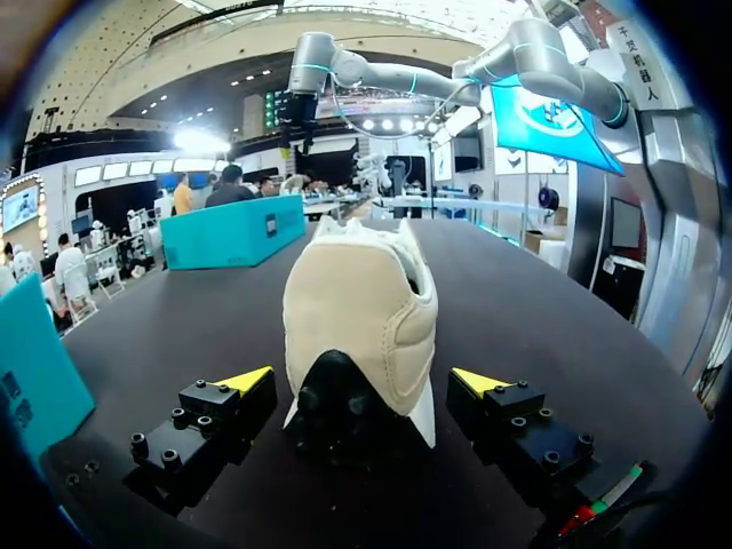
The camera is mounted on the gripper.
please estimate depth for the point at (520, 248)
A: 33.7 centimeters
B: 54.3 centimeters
B
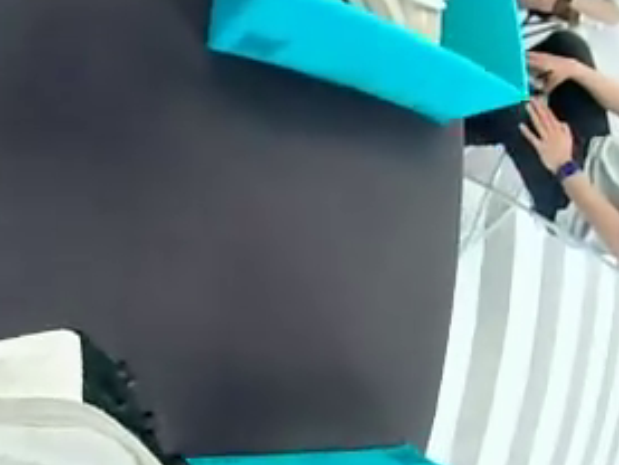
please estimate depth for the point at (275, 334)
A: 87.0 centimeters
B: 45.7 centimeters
B
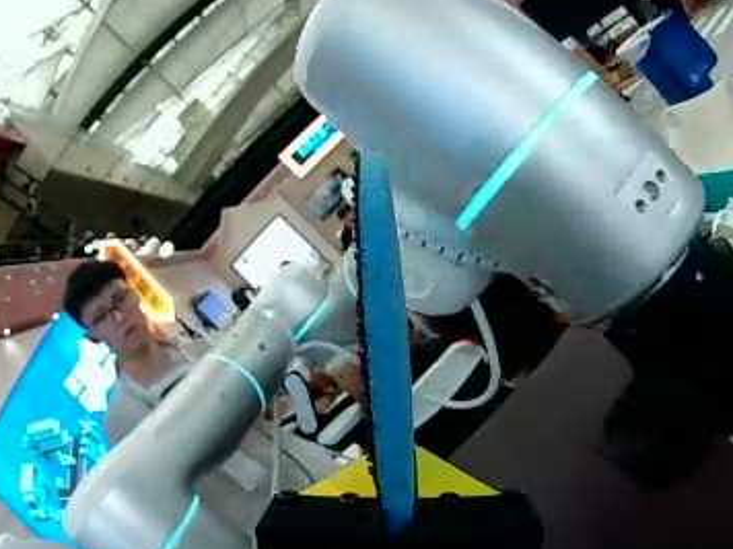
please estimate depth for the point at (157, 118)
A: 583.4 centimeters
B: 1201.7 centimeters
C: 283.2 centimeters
A
